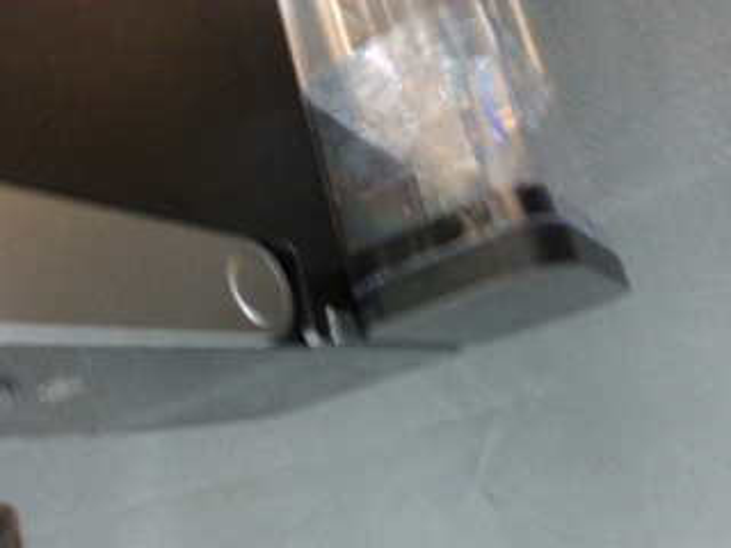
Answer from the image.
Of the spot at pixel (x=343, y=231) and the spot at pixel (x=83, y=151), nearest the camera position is the spot at pixel (x=83, y=151).
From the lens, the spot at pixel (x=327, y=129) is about twenty-five centimetres away.
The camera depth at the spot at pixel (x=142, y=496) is fifty-seven centimetres.
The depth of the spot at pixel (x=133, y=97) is nineteen centimetres.
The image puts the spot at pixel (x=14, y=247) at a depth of fourteen centimetres.
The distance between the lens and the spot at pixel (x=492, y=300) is twenty-two centimetres.
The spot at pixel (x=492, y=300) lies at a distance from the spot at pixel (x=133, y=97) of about twelve centimetres.
